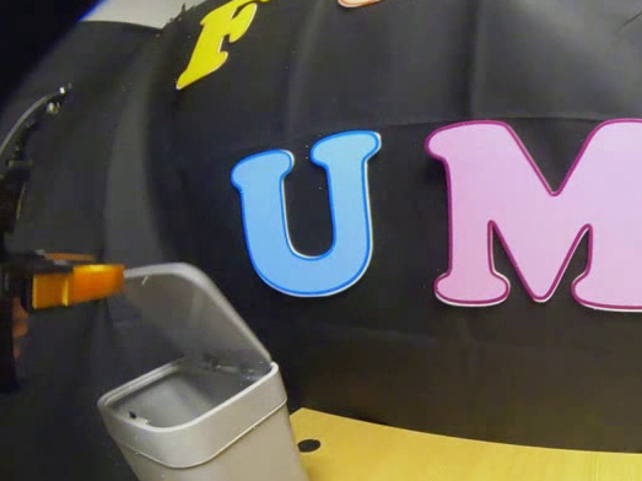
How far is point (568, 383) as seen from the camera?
468 millimetres

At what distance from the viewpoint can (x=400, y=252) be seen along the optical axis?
621 mm

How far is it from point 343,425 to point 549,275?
54.9 cm

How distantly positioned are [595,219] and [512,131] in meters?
0.186

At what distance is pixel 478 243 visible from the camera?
537 millimetres

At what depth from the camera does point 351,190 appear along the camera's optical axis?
2.161 feet

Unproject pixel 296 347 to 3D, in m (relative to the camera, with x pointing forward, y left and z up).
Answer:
(0.796, 0.059, -0.242)

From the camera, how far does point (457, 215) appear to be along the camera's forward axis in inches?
21.78

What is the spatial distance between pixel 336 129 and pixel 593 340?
22.72 inches

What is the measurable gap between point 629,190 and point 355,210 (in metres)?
0.421

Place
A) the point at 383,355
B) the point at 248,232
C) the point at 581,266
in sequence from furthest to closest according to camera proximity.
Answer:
the point at 248,232 > the point at 383,355 > the point at 581,266

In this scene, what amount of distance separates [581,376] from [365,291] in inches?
15.49

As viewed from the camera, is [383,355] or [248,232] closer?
[383,355]

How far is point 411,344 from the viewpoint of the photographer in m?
0.631

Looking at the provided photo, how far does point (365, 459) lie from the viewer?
23.76 inches

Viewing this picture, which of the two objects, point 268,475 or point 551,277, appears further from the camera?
point 551,277

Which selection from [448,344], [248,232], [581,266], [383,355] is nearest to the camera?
[581,266]

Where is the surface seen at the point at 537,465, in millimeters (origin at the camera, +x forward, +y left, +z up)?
(458, -318, -410)

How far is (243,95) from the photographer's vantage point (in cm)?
79.5

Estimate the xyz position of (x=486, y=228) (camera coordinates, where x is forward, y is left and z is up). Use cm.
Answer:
(52.7, -23.3, 2.3)

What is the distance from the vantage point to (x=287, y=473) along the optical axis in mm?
415

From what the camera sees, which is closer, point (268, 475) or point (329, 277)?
point (268, 475)

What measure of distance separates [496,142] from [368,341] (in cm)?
43.6
